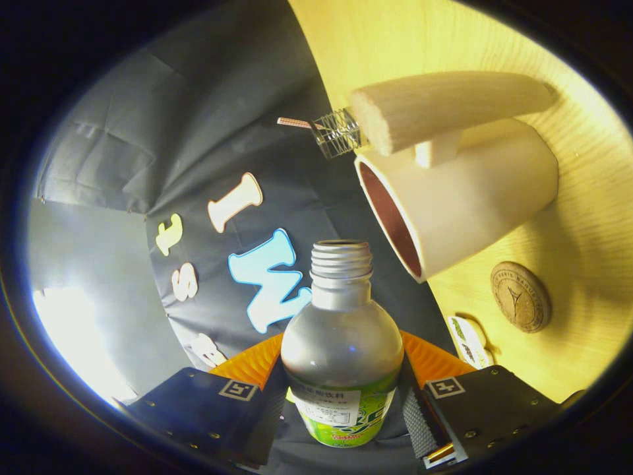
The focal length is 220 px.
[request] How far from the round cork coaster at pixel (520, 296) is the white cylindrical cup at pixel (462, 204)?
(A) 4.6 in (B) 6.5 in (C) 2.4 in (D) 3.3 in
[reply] (B) 6.5 in
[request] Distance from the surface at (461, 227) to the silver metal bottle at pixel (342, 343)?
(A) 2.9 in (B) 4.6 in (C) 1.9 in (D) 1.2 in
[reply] (A) 2.9 in
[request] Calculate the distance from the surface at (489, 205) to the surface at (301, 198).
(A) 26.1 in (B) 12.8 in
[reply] (A) 26.1 in
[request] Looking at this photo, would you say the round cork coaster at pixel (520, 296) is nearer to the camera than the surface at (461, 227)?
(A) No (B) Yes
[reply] (A) No
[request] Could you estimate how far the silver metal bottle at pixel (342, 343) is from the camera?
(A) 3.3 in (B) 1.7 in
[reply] (A) 3.3 in
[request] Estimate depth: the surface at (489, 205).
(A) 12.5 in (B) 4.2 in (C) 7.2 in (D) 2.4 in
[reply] (D) 2.4 in
